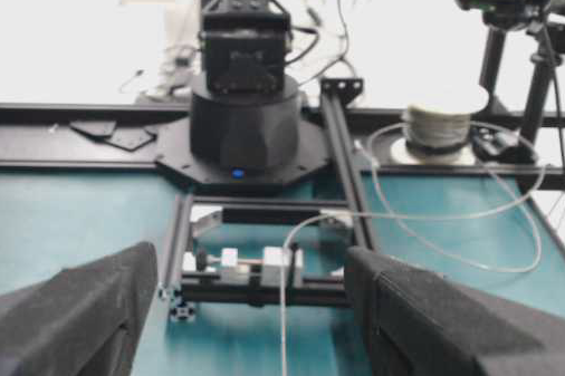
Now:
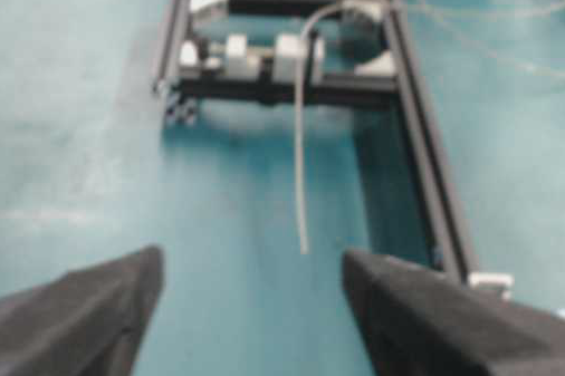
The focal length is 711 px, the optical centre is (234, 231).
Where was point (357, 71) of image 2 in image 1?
[333, 275]
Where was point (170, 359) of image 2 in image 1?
out of view
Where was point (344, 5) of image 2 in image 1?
[321, 215]
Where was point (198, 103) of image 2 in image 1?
[197, 305]
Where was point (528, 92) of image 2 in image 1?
[482, 287]
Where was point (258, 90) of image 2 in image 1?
[248, 293]
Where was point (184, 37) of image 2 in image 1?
[185, 246]
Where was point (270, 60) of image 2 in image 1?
[258, 269]
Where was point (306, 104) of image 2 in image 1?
[289, 305]
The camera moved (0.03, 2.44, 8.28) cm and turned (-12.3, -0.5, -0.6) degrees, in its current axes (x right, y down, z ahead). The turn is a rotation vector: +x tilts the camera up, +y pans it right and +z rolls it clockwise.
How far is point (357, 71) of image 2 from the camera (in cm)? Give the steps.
Match in image 1: (333, 275)
Lens distortion: small
Without the rotation = (333, 275) rotated by (12.3, 0.5, 0.6) degrees = (341, 123)
Parallax in y = 123 - 71 = 52 px
Pixels from centre = 123 - 231 = -108 px
Depth = (focal length * move down - pixels from centre * move ahead) / parallax = (711 * 2.44 - (-108) * 8.28) / 52 = (1734.84 - (-894.24)) / 52 = 2629.08 / 52 = 50.6 cm
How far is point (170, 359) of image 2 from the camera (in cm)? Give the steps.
Match in image 1: out of view, so can't triangulate
Estimated depth ~ 36.1 cm
